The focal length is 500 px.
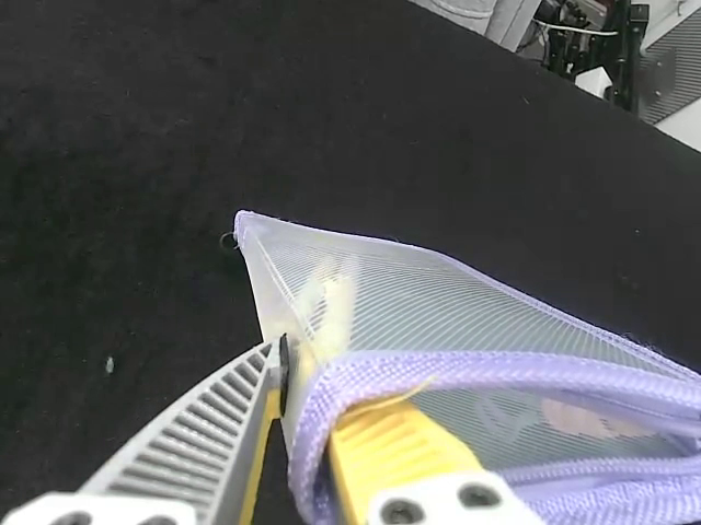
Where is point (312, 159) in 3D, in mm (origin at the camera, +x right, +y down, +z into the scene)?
(-16, -65, 329)

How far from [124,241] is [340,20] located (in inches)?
8.71

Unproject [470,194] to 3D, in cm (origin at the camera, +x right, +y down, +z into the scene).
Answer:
(9.4, -4.5, 35.3)

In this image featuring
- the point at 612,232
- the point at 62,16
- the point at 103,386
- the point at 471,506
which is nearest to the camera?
the point at 471,506

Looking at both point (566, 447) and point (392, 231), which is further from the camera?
point (392, 231)

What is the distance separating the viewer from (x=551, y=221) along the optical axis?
365mm

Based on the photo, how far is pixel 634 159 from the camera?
403mm

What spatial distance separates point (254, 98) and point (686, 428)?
0.950 feet

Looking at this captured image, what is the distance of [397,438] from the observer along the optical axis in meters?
0.094

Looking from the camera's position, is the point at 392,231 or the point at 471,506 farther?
the point at 392,231

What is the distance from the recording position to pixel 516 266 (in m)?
0.346

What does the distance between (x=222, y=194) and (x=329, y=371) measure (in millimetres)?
224

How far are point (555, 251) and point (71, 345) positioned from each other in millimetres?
315

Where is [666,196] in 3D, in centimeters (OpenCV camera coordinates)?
(26.4, -4.9, 40.1)

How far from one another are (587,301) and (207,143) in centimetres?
28.0

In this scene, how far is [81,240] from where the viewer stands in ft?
0.909

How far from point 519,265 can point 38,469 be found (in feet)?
1.008

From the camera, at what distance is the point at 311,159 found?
0.328 metres

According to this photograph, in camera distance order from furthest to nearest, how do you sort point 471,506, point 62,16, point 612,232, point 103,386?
point 612,232, point 62,16, point 103,386, point 471,506

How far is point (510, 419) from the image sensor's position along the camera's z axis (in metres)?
0.153

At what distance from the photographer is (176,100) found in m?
0.316

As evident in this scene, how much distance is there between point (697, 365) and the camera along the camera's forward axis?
1.190 ft

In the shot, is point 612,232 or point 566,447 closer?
point 566,447
